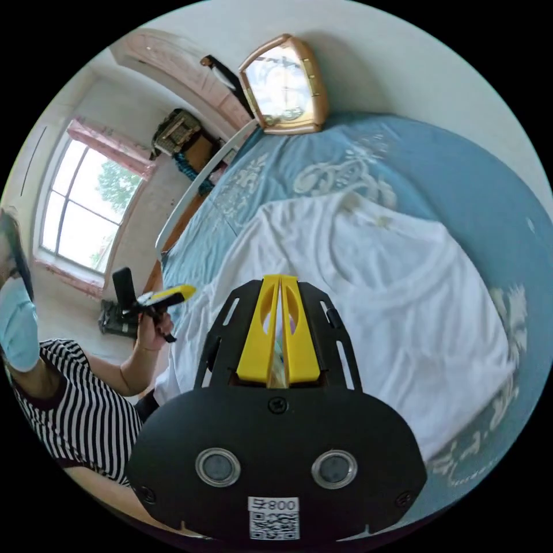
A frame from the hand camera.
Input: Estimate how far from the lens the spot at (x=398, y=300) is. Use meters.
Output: 0.207 meters.
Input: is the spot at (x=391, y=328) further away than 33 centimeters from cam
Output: Nope.
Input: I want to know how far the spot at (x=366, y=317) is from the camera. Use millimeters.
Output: 230 millimeters.
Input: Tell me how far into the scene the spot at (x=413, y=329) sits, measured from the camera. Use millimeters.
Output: 182 millimeters.
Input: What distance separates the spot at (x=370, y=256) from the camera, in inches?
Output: 10.0 inches.
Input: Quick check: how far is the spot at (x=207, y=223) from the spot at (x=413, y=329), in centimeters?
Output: 79.4 centimeters.
